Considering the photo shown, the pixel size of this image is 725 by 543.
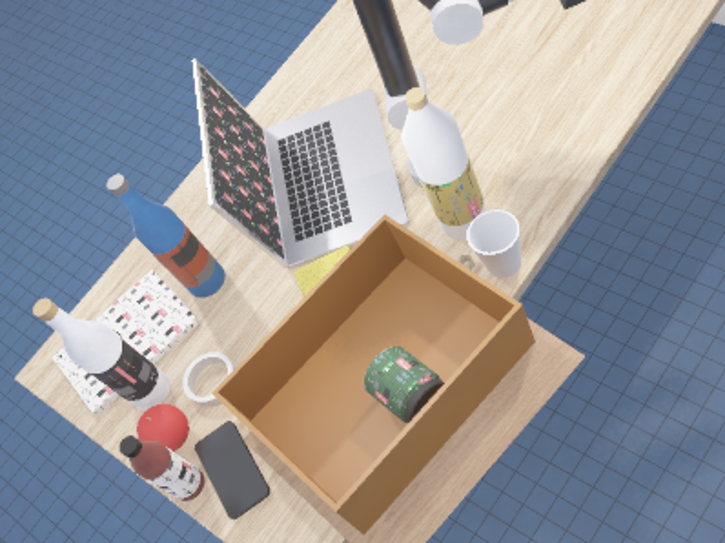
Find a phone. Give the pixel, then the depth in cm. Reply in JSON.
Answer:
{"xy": [232, 471], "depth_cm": 140.5}

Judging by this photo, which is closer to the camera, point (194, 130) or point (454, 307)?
point (454, 307)

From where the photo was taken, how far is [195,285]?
159.3 cm

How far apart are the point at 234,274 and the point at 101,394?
1.044 feet

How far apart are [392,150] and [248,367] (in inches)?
21.05

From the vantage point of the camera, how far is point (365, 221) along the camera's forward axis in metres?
1.584

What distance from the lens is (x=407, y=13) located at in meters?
1.859

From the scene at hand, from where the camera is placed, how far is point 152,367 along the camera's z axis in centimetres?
150.6

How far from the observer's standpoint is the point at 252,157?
5.470 feet

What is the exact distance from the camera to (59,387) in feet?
5.349

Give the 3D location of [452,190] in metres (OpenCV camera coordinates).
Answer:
(0.145, -0.130, 1.397)

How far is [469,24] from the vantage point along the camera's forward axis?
4.022ft

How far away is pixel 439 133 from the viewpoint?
1.311 meters

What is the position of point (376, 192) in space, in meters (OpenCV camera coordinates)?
(0.026, -0.145, 1.612)

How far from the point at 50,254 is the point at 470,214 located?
171.6 cm

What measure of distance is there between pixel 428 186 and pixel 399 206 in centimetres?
18.0

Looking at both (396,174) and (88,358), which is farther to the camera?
(396,174)

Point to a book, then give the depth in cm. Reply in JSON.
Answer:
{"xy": [142, 327], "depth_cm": 162.1}

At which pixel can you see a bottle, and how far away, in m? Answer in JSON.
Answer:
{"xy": [170, 241], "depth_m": 1.495}
